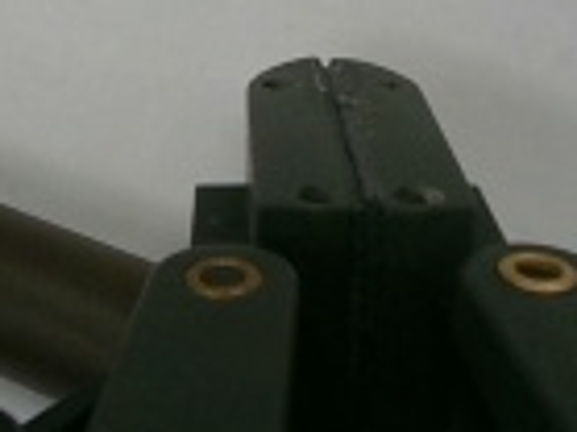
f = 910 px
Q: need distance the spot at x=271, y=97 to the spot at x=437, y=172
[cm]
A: Around 2.3 cm, point to point.
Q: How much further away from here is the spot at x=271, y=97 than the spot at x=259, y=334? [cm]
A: Roughly 3.0 cm.
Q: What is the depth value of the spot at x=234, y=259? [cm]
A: The depth is 7.6 cm.
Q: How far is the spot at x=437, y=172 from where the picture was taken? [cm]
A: About 8.3 cm from the camera.
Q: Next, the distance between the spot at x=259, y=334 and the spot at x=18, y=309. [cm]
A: roughly 3.9 cm
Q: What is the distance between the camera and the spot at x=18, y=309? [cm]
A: Approximately 9.6 cm.
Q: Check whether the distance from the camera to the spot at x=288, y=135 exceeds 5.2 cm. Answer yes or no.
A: Yes.
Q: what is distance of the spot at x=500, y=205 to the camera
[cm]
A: It's 10.9 cm away.
